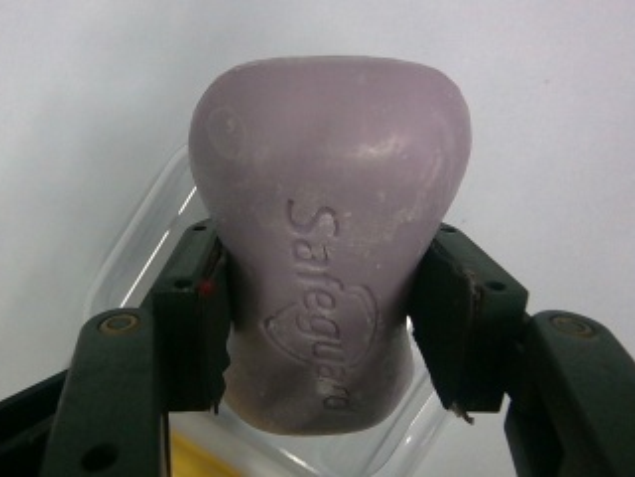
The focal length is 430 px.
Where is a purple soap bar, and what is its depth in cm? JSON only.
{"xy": [326, 229], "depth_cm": 7.7}
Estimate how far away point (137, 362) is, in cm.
6.2
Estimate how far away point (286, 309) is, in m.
0.085
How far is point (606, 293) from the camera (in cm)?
16.9
